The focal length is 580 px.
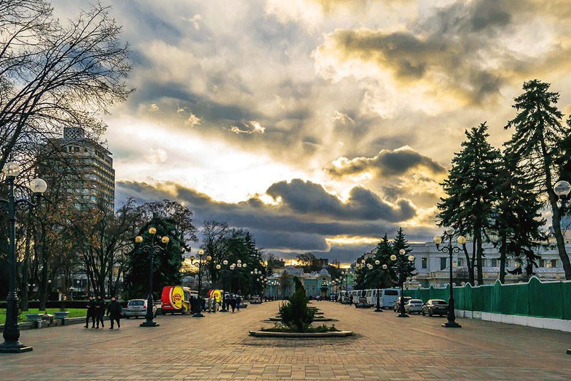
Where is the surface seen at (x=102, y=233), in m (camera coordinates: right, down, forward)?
(-18.68, 4.44, 59.65)

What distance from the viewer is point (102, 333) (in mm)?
25933

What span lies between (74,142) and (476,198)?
118 ft

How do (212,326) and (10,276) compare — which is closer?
(10,276)

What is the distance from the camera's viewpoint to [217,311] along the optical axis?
59.3m

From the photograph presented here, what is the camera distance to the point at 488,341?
2162 centimetres

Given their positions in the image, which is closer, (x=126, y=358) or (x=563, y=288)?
(x=126, y=358)

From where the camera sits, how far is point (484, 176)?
2005 inches

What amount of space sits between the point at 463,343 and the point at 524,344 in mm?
2197

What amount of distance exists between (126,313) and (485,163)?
3307cm

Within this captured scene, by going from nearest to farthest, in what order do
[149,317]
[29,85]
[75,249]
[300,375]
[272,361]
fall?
1. [300,375]
2. [272,361]
3. [29,85]
4. [149,317]
5. [75,249]

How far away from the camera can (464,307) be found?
46.9 meters

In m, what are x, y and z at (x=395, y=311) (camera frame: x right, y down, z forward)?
(11.81, 12.89, 61.73)

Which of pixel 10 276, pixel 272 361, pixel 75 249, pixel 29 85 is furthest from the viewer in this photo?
pixel 75 249

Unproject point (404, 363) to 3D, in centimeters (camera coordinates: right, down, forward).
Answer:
(292, 423, 1419)

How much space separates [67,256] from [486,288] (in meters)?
37.5

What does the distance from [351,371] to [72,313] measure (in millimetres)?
36890

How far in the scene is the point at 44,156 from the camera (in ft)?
88.8

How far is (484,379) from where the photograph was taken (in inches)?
453

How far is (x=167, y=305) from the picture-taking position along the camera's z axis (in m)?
48.1

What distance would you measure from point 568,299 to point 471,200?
24892 mm

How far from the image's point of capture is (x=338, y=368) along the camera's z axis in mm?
13440

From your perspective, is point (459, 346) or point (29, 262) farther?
point (29, 262)
